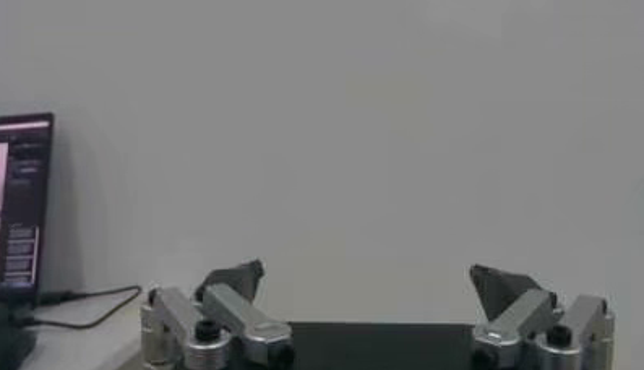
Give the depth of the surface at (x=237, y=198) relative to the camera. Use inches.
27.8 inches
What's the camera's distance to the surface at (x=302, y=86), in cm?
68.0 centimeters
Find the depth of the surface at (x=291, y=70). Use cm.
68.2 centimeters
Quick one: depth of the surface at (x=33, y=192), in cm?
71.1 centimeters
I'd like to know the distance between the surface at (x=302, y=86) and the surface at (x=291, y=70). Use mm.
26 millimeters
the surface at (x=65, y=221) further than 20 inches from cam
yep
